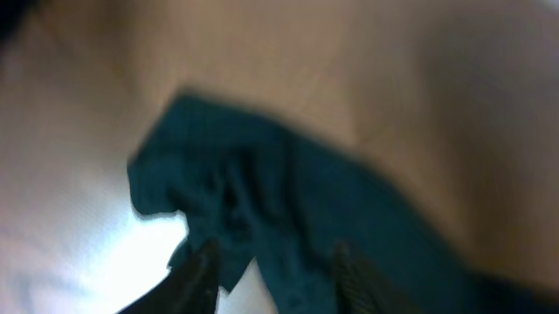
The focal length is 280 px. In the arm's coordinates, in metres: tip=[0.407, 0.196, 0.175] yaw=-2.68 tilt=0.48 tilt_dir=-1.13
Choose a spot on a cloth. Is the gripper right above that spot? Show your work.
Cloth: at (272, 195)
Where the gripper would land: (274, 202)
Gap right in the image ≈ -0.003 m
Gap up in the image ≈ 0.006 m
Image right, in the arm's axes = (cos(yaw), sin(yaw)) = (cos(-2.68), sin(-2.68)) = (-0.895, -0.445)
Image up, in the arm's axes = (-sin(yaw), cos(yaw)) = (0.445, -0.895)
Move = gap right × image right + gap up × image up = -0.003 × (-0.895, -0.445) + 0.006 × (0.445, -0.895) = (0.005, -0.004) m
Goal = tip + move = (0.407, 0.196) + (0.005, -0.004) = (0.412, 0.192) m
Distance to move = √(0.005² + (-0.004)²) = 0.006 m
Lined up (within 0.02 m)? 0.006 < 0.02, so yes
